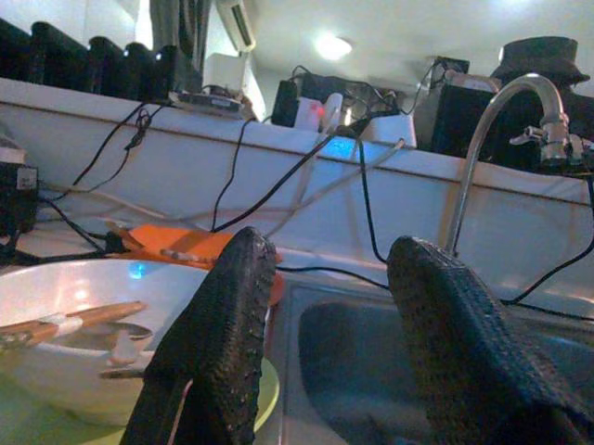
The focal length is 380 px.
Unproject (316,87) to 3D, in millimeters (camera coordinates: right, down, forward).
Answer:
(28, -239, 645)

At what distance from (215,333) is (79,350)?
0.419 feet

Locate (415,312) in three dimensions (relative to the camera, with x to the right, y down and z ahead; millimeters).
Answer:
(25, 19, 81)

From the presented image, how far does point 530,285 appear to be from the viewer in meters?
0.63

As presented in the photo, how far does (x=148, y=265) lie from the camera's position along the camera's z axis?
293mm

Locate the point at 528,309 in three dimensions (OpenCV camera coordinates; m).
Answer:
(0.384, 0.142, 0.623)

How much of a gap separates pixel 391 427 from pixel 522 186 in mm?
425

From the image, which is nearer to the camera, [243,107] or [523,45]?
[243,107]

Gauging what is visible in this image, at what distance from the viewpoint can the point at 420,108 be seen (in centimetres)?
78.4

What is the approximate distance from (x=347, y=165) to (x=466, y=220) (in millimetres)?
217

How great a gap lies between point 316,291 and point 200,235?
180 mm

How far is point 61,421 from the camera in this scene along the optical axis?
196 millimetres

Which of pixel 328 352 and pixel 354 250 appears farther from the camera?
pixel 354 250

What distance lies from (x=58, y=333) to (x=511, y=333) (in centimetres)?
19.1

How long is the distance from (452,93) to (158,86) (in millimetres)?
534

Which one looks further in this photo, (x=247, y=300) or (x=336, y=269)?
(x=336, y=269)

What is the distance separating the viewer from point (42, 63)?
622 mm

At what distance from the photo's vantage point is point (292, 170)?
1.953ft

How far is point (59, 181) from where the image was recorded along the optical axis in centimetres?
61.1

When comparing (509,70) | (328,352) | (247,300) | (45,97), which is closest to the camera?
(247,300)

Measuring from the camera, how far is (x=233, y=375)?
6.0 cm

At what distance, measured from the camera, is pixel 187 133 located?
590 mm

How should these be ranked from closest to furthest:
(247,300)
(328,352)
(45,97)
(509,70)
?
(247,300), (328,352), (45,97), (509,70)
